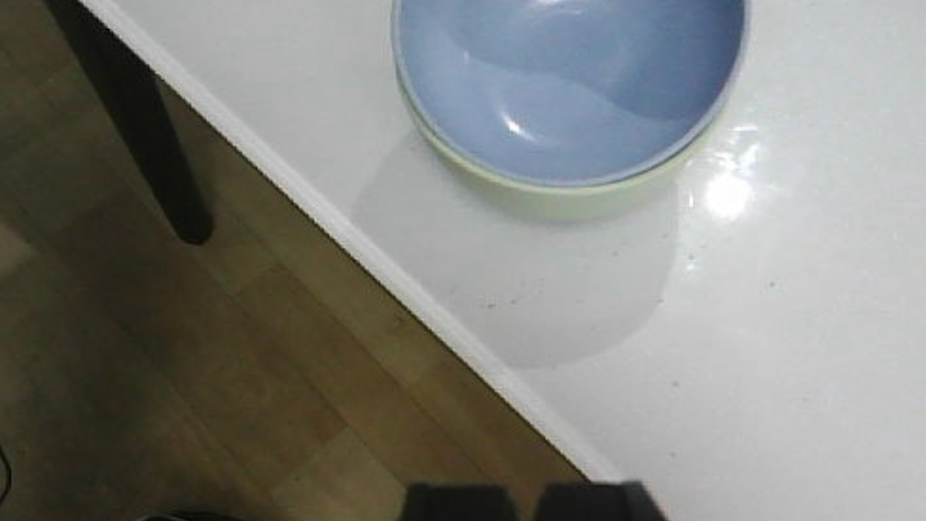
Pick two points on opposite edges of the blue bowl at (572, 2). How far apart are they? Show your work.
Physical span ≈ 13.2 cm
Opposite edges: (392, 29), (743, 29)
Span in pixels = 743 − 392 = 351 px
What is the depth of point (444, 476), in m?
1.084
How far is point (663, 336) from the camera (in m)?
0.377
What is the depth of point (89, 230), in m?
1.228
